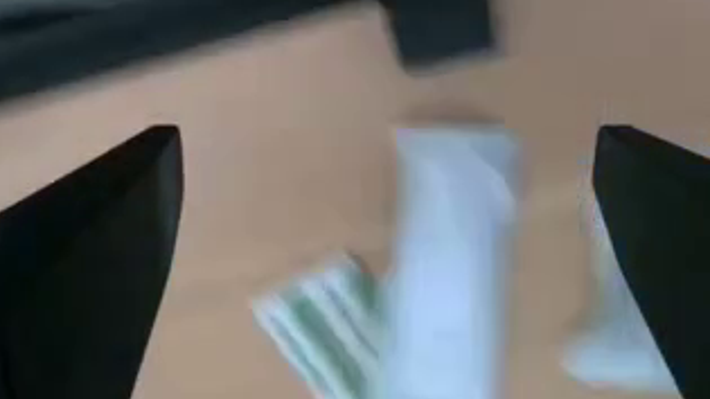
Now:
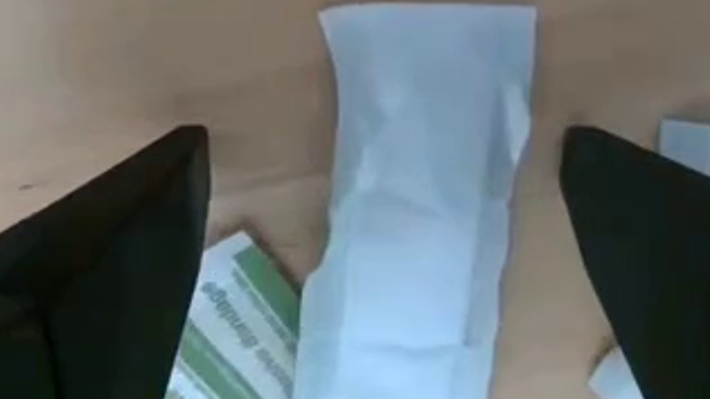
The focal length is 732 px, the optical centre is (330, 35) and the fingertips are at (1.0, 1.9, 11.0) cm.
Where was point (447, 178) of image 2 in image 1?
[464, 225]
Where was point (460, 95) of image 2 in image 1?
[469, 178]
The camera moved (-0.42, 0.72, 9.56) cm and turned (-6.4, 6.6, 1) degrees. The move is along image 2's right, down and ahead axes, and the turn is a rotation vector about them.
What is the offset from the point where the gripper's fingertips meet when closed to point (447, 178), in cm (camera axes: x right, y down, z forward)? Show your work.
Same point in image 1: (464, 225)
Lens distortion: small
With the camera's turn undone = (464, 225) rotated by (6.4, -6.6, -1) degrees = (379, 136)
Parallax in x = 379 - 447 = -68 px
Pixels from centre = 379 - 330 = 49 px
Depth = (focal length · move right - pixels from centre · move ahead) / parallax = (732 · (-0.42) - 49 · 9.56) / (-68) = (-307.44 - 468.44) / (-68) = -775.88 / (-68) = 11.4 cm
Right of the camera = (x - centre x) · depth / focal length = (447 - 330) · 11.4 / 732 = 1.8 cm
Down from the camera = (y - centre y) · depth / focal length = (178 - 35) · 11.4 / 732 = 2.2 cm
From the fingertips = (right, down, depth) - fingertips = (1.8, 2.2, 11.4) - (1.0, 1.9, 11.0) = (0.8, 0.3, 0.4) cm
Would closing now pinch that exact spot? yes
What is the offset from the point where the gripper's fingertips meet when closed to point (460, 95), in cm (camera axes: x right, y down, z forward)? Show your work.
Same point in image 1: (469, 178)
Lens distortion: small
With the camera's turn undone = (469, 178) rotated by (6.4, -6.6, -1) degrees = (383, 91)
Parallax in x = 383 - 460 = -77 px
Pixels from centre = 383 - 330 = 53 px
Depth = (focal length · move right - pixels from centre · move ahead) / parallax = (732 · (-0.42) - 53 · 9.56) / (-77) = (-307.44 - 506.68) / (-77) = -814.12 / (-77) = 10.6 cm
Right of the camera = (x - centre x) · depth / focal length = (460 - 330) · 10.6 / 732 = 1.9 cm
Down from the camera = (y - centre y) · depth / focal length = (95 - 35) · 10.6 / 732 = 0.9 cm
From the fingertips = (right, down, depth) - fingertips = (1.9, 0.9, 10.6) - (1.0, 1.9, 11.0) = (0.9, -1.0, -0.4) cm
Would closing now pinch that exact spot? maybe
